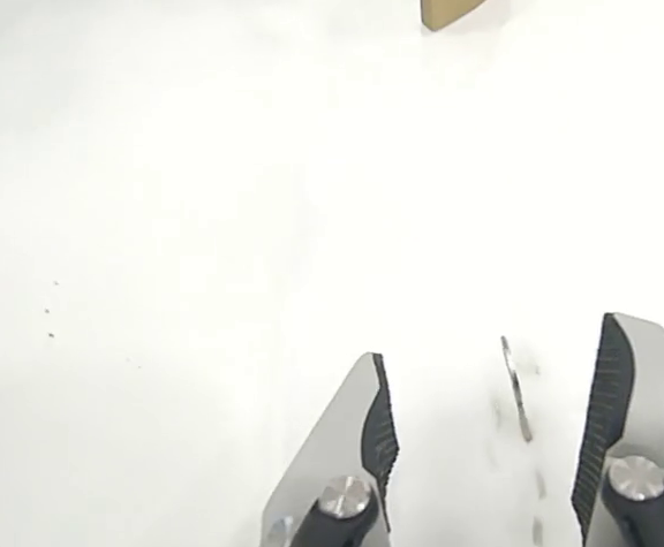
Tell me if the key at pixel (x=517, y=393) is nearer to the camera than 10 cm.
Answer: No
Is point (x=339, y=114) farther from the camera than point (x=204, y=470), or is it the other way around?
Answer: Point (x=339, y=114)
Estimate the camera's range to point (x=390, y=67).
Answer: 22.5 cm
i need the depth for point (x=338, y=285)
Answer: 18.8 cm
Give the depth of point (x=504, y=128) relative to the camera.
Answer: 20.3 cm
